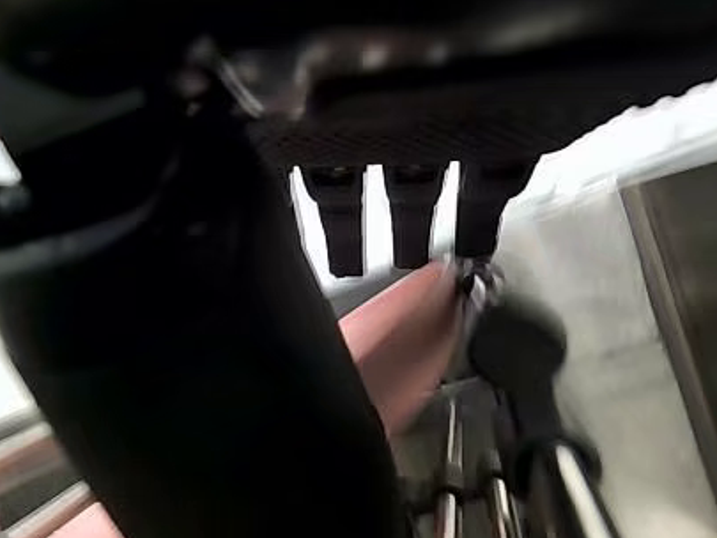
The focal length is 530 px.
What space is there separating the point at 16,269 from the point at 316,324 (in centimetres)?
2.6

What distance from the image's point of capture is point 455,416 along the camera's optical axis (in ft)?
0.42

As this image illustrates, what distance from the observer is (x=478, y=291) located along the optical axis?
0.686 feet

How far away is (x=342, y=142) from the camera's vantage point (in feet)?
0.23

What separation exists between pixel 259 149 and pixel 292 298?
0.02m

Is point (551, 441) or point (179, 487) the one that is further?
point (551, 441)

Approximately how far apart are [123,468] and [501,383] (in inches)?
4.25

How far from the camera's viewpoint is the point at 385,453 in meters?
0.06

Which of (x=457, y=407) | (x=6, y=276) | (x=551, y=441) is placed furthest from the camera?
(x=457, y=407)

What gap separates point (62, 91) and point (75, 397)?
0.090 ft

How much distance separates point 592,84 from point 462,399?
0.315ft

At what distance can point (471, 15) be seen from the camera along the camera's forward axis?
0.164ft

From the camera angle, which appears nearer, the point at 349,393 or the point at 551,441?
the point at 349,393

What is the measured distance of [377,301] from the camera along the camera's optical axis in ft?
0.60

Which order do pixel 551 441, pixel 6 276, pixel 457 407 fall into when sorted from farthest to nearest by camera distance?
pixel 457 407
pixel 551 441
pixel 6 276

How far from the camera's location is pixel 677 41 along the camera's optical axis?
0.05 meters

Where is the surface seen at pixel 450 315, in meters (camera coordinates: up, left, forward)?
(-0.018, -0.035, 0.205)

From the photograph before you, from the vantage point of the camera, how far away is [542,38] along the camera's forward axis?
0.172ft

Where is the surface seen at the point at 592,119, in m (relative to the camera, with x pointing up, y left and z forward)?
(0.018, -0.028, 0.065)

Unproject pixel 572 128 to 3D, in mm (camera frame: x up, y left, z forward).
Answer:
(17, -27, 68)

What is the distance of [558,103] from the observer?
0.06 metres

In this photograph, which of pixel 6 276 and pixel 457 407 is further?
pixel 457 407
